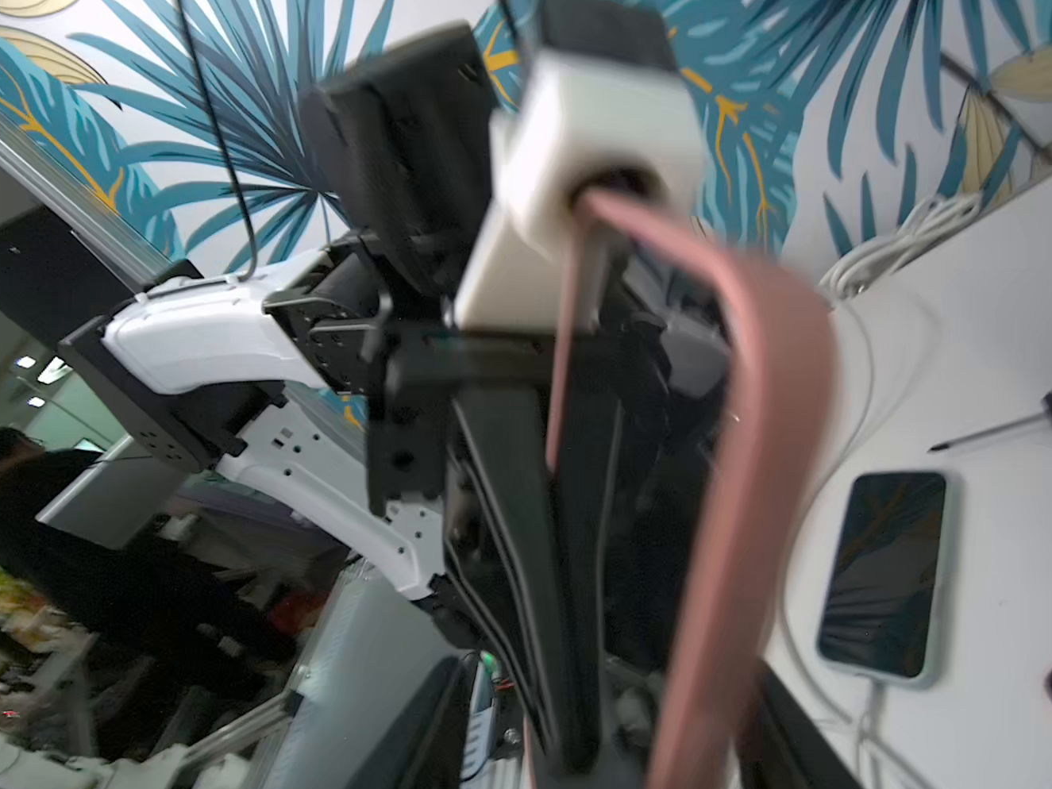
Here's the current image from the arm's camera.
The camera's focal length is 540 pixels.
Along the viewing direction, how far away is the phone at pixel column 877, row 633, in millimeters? 355
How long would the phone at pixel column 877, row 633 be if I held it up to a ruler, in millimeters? 144
